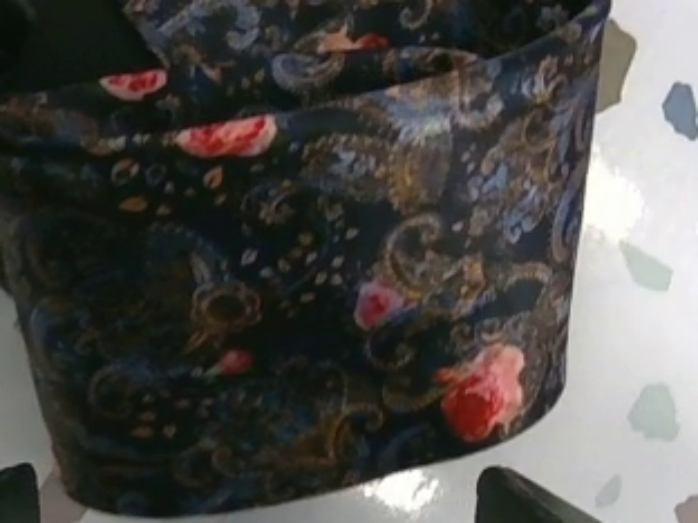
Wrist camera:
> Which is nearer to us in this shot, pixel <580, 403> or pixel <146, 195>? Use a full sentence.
In the depth comparison of pixel <580, 403> and pixel <146, 195>, the closer one is pixel <146, 195>.
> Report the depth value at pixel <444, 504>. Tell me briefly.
Pixel <444, 504> sits 7.9 inches from the camera.
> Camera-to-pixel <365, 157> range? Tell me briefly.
The camera depth at pixel <365, 157> is 4.6 inches.
